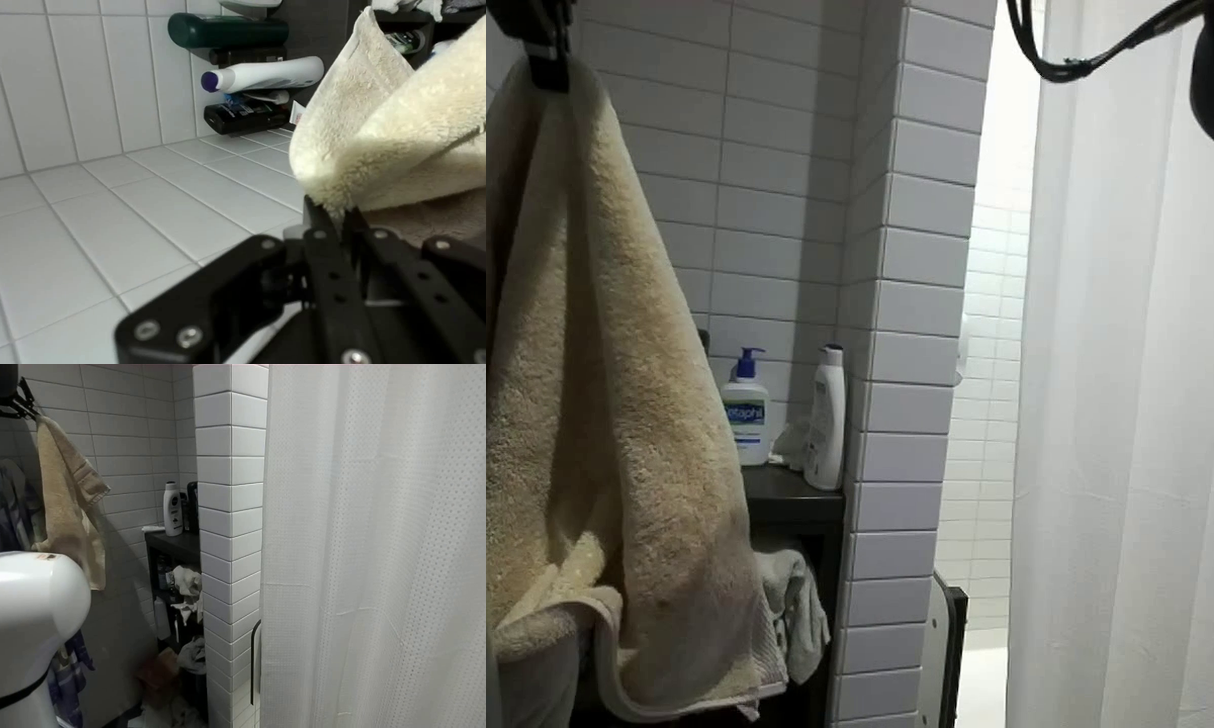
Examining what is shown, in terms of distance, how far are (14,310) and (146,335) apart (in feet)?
0.910

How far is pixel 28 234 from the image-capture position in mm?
411

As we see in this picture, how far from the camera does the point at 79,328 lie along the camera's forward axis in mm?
282

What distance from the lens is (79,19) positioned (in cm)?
56.4

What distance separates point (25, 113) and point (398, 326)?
1.975ft

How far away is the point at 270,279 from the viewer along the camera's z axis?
0.117 m

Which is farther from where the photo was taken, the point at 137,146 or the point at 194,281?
the point at 137,146

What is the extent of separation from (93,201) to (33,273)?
5.80 inches

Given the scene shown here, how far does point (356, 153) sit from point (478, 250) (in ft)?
0.169

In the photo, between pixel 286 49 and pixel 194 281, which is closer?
pixel 194 281

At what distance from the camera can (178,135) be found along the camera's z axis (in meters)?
0.703

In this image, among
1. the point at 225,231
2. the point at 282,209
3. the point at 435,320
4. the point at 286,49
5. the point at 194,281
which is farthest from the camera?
the point at 286,49

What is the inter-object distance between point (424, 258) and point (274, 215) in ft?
1.017

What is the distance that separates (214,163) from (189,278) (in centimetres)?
49.3

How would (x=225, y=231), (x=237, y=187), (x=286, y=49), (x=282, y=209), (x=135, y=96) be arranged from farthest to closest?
(x=286, y=49)
(x=135, y=96)
(x=237, y=187)
(x=282, y=209)
(x=225, y=231)

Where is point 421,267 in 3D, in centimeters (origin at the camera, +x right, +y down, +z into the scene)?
(4.9, 2.3, 9.9)

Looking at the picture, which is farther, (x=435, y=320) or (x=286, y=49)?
(x=286, y=49)

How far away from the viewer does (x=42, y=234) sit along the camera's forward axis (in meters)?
0.410

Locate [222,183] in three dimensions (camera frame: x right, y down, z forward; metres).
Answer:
(-0.028, 0.001, 0.522)

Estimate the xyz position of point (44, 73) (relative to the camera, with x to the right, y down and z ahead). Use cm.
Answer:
(-28.7, -15.8, 55.8)

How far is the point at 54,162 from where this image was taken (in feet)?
1.960

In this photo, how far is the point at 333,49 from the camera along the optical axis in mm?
649

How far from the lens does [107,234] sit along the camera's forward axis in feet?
1.326
